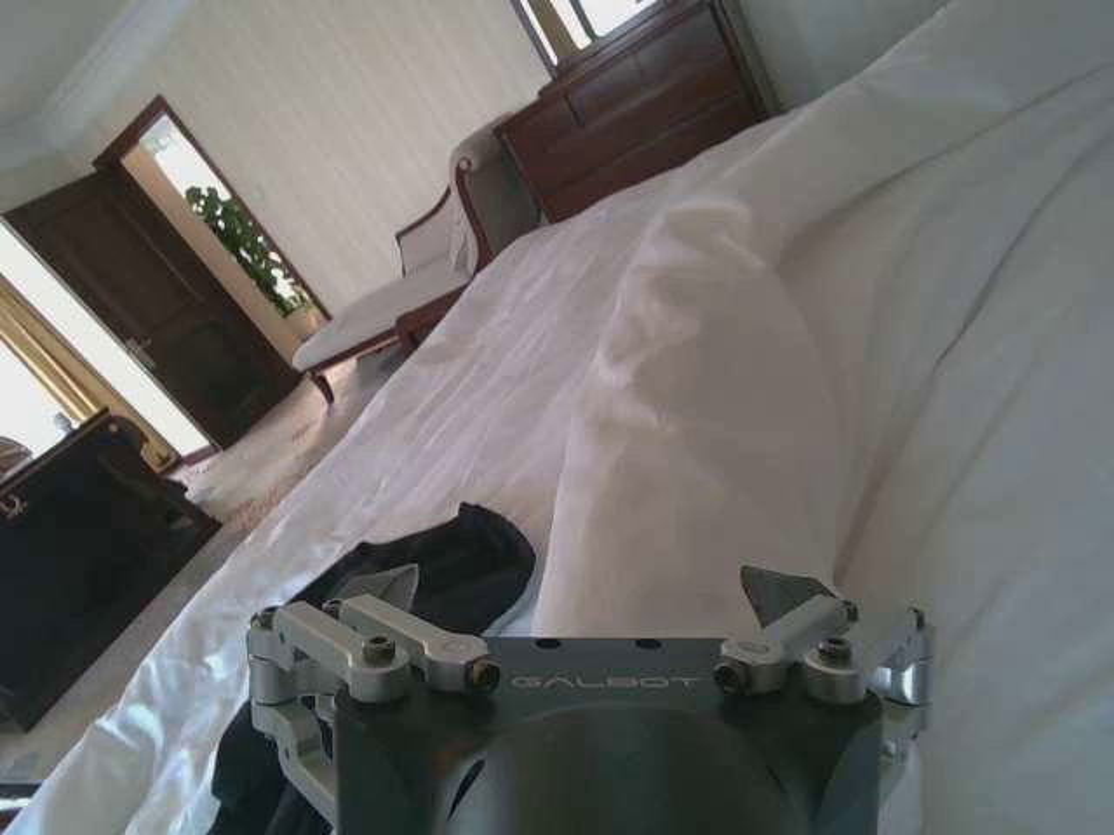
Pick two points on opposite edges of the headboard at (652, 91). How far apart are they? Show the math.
Real span ≈ 110.7 cm
Edges: (518, 164), (738, 45)
Apparent span = √((738 - 518)² + (164 - 45)²) = 250 px
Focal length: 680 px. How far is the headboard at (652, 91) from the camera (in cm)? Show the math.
Distance from the camera = focal length × real span / apparent span = 680 × 110.7 / 250 = 301.1 cm
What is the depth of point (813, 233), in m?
0.452
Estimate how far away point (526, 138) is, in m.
3.226
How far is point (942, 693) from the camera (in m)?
0.288
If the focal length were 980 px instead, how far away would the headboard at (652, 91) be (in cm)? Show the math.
Distance from the camera = focal length × real span / apparent span = 980 × 110.7 / 250 = 433.9 cm
